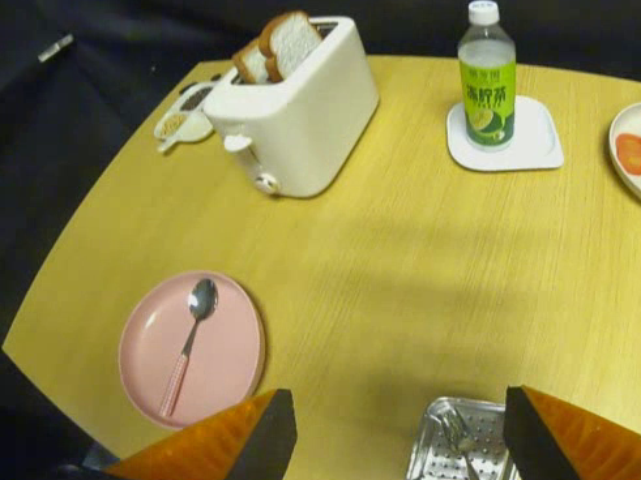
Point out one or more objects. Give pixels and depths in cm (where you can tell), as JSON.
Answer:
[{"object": "pink plate", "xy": [193, 351], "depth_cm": 46.4}, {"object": "wire cutlery holder", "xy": [458, 459]}]

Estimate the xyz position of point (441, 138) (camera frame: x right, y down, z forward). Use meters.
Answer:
(0.157, -0.154, 0.534)

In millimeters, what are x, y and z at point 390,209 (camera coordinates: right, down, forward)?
(82, -41, 495)

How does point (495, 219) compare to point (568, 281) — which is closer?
point (568, 281)

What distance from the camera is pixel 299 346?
431 millimetres

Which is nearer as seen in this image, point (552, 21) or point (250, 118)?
point (250, 118)

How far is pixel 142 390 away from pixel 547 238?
1.633 ft

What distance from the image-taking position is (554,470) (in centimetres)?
8.4

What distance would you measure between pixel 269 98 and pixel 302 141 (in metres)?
0.068

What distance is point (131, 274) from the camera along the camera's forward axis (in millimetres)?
582

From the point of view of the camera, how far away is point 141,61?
106.7 centimetres

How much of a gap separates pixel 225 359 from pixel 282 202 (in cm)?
24.1

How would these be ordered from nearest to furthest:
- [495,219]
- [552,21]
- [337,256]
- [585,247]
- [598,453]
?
[598,453] < [585,247] < [495,219] < [337,256] < [552,21]

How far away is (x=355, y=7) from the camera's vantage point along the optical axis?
684mm

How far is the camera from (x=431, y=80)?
627 mm

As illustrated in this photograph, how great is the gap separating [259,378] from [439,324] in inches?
7.67

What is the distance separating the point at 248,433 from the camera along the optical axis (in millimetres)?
116

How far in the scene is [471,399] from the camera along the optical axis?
33.6 cm
